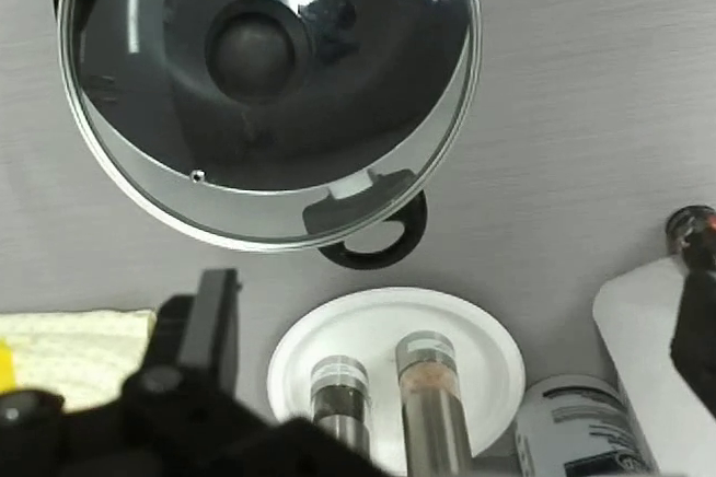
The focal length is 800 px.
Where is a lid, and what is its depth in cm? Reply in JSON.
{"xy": [270, 2], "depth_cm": 42.9}
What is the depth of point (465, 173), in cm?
62.7
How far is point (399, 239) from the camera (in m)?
0.540
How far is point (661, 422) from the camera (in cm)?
54.2
